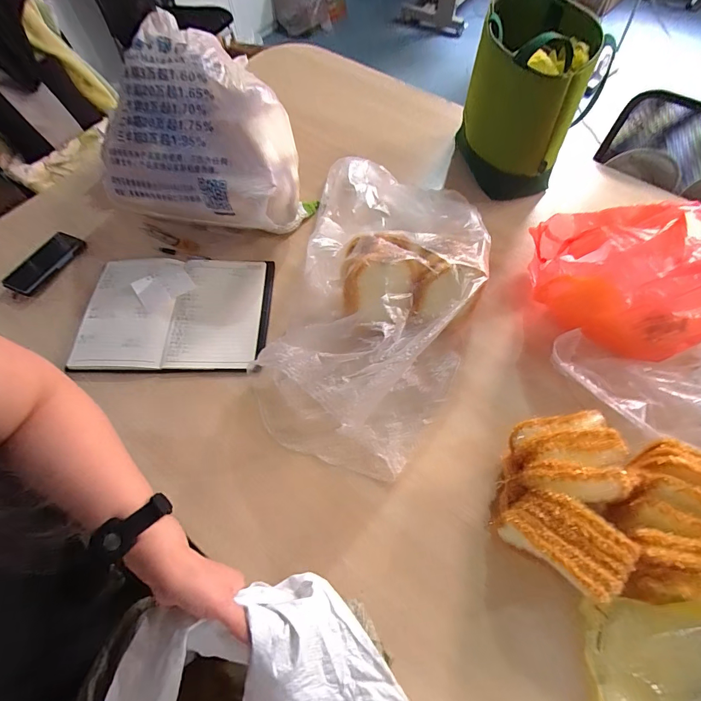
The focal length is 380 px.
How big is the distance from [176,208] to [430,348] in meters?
0.56

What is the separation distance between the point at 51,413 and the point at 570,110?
91.7 centimetres

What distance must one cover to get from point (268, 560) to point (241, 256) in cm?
58.1

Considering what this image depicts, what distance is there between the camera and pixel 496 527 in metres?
0.54

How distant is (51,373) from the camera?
14.81 inches

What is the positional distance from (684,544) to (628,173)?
877 millimetres

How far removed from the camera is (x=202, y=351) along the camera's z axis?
70.6cm

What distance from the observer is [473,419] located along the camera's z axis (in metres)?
0.65

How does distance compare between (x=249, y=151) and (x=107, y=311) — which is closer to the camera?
(x=249, y=151)

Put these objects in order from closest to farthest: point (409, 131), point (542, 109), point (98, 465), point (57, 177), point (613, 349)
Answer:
point (98, 465), point (613, 349), point (542, 109), point (409, 131), point (57, 177)

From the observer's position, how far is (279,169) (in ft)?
2.29

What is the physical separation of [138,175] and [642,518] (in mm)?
980

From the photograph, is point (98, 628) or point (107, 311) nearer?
point (98, 628)

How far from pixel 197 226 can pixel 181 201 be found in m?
0.12

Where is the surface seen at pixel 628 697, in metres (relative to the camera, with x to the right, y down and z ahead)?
(0.344, 0.430, 0.469)

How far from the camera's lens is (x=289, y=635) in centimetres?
38.2

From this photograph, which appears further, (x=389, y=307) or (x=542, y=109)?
(x=542, y=109)

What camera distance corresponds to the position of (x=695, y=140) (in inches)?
40.56

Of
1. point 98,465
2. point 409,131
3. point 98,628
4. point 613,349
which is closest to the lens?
point 98,465

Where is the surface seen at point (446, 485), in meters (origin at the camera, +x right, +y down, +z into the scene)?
(0.152, 0.214, 0.600)

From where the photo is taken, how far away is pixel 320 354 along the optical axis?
563mm

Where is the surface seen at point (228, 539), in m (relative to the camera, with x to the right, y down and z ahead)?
(-0.185, 0.285, 0.572)

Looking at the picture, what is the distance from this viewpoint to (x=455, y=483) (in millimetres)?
601
